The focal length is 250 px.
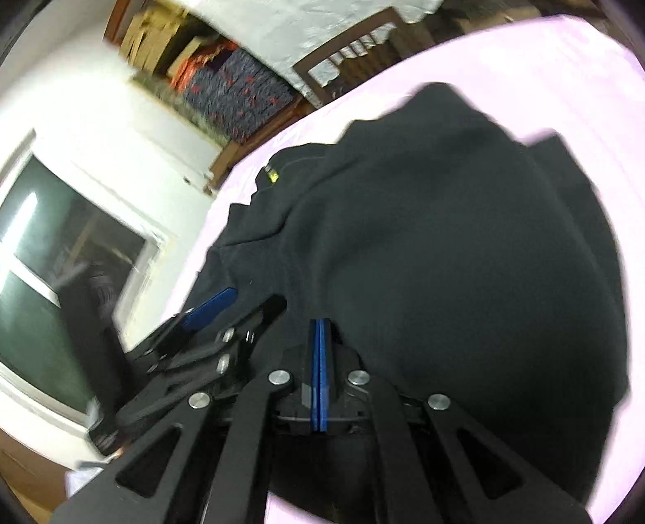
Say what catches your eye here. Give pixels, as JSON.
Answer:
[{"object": "window", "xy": [48, 284]}, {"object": "sweatshirt", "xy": [448, 251]}]

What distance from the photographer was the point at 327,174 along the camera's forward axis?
15.5 centimetres

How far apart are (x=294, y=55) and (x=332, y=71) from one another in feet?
0.508

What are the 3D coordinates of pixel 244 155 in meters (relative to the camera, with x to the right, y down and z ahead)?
(-0.409, -0.561, 1.218)

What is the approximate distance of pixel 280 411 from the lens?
6.6 centimetres

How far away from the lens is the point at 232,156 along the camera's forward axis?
1.323 m

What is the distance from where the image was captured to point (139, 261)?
1.068m

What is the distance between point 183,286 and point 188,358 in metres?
0.355

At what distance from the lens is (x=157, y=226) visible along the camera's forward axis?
107.8cm

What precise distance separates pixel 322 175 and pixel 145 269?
131.0 centimetres

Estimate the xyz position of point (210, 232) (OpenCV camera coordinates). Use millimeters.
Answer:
(-220, -59, 465)

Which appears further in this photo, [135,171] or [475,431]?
[135,171]

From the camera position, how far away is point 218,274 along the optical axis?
266 millimetres

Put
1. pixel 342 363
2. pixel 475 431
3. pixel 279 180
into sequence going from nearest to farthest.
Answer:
pixel 475 431 < pixel 342 363 < pixel 279 180

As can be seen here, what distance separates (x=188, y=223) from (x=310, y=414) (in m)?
1.348

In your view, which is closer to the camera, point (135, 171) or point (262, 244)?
point (262, 244)

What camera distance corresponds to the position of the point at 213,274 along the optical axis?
27.5 centimetres

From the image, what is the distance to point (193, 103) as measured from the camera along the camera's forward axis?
1115mm
